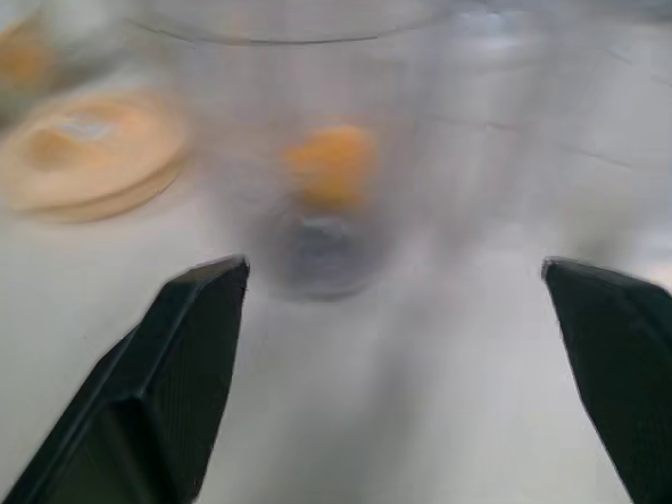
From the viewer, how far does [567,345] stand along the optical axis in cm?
9.3

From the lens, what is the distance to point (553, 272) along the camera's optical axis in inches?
3.91

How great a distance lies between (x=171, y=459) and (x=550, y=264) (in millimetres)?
85

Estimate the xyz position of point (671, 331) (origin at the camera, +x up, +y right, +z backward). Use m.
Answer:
(-0.011, 0.048, -0.064)

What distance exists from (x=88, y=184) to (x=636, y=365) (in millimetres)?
299

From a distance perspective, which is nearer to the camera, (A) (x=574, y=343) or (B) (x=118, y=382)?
(B) (x=118, y=382)

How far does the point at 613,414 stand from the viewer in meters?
0.075

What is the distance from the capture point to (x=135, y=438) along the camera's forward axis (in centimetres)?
5.9

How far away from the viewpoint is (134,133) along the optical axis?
1.035 feet

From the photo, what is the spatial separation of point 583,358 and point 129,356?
8.0 centimetres

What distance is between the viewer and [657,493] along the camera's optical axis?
65mm

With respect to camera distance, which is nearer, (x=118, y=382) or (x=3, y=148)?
(x=118, y=382)

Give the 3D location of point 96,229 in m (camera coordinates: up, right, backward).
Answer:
(0.014, -0.149, -0.278)

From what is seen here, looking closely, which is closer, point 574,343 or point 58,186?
point 574,343

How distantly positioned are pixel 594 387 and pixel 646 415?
0.60 inches

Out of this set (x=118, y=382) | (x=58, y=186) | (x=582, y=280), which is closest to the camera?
(x=118, y=382)

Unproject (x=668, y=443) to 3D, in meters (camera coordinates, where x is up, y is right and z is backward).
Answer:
(-0.027, 0.046, -0.062)

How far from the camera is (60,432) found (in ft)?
0.176

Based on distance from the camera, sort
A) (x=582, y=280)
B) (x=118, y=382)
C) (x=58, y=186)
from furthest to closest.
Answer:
(x=58, y=186), (x=582, y=280), (x=118, y=382)

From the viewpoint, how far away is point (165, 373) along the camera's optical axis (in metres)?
0.060

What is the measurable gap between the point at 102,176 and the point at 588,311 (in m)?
0.289

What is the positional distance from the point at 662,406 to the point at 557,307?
36 mm

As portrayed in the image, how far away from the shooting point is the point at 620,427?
74mm
